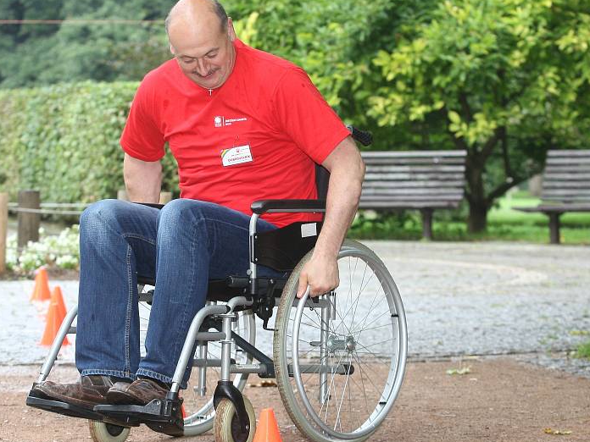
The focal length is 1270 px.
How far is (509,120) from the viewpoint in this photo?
52.2 ft

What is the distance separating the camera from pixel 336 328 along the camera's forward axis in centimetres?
441

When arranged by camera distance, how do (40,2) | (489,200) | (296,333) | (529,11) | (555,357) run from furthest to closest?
(40,2)
(489,200)
(529,11)
(555,357)
(296,333)

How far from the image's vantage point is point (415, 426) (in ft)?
15.0

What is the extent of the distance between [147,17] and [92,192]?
64.8 feet

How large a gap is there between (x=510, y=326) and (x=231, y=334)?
3941 millimetres

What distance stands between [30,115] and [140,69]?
19.3 ft

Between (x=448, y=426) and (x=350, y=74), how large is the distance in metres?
11.0

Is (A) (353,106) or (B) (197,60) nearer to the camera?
(B) (197,60)

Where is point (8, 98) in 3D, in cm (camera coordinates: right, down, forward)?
(-451, -193, 1993)

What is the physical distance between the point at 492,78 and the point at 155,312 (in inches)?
452

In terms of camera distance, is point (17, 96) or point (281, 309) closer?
point (281, 309)

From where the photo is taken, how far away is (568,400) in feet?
16.8

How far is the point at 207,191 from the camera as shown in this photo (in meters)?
4.25

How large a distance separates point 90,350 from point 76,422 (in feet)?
3.03

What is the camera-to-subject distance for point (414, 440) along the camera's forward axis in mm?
4287

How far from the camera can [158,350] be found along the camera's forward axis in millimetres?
3742

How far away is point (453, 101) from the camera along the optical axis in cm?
1530

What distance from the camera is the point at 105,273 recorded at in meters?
3.83

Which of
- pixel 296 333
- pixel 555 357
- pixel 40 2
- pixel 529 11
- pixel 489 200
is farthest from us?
pixel 40 2

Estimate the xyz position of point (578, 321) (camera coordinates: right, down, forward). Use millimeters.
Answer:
(1750, 620, 7833)

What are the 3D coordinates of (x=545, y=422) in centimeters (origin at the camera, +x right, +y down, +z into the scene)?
(92, 74, 464)
